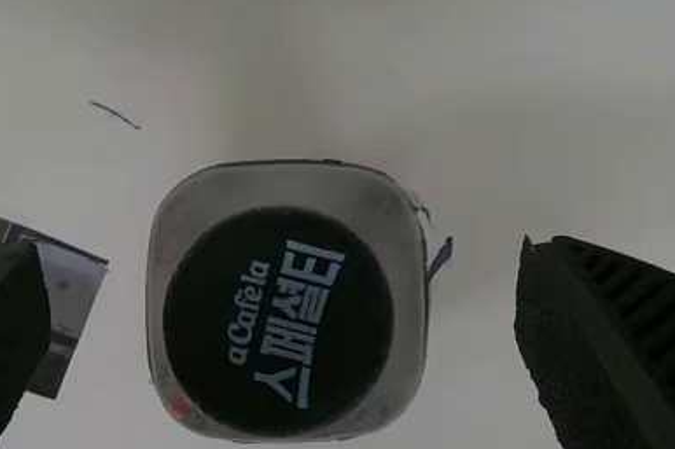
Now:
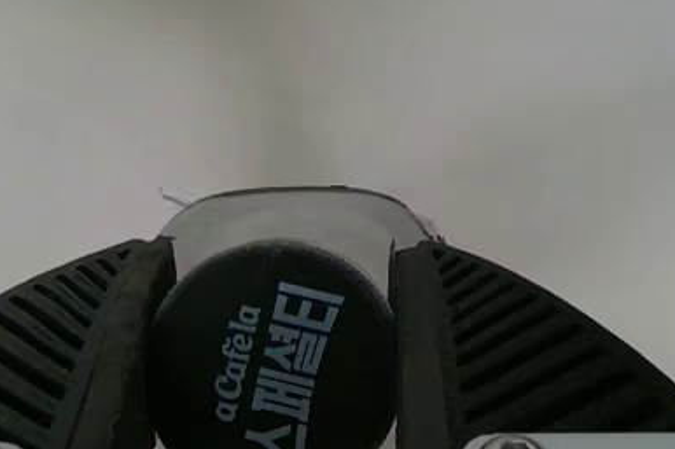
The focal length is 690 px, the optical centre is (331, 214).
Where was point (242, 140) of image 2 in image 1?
[190, 42]
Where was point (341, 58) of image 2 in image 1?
out of view
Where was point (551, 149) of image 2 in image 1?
[552, 79]
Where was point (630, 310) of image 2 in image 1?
hidden
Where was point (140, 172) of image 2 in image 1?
[66, 71]
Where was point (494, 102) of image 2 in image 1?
[490, 19]
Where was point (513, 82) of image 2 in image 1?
out of view
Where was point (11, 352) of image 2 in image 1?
on the gripper
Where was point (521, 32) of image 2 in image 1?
out of view
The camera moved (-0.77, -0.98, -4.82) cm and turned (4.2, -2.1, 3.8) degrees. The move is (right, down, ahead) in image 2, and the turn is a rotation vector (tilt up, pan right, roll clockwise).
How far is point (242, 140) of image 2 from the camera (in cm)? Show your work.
In image 1: (190, 42)
Lens distortion: small
With the camera's turn undone = (190, 42) rotated by (-4.2, 2.1, -3.8) degrees = (209, 104)
Disparity in y = 104 - 140 = -36 px
Pixels from centre = 104 - 214 = -110 px
Depth = (focal length × move down - pixels from centre × move ahead) / disparity = (690 × (-0.98) - (-110) × (-4.82)) / (-36) = (-676.2 - 530.2) / (-36) = -1206.4 / (-36) = 33.5 cm
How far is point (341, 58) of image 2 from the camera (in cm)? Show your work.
In image 1: out of view, so can't triangulate
Estimated depth ≈ 34.1 cm
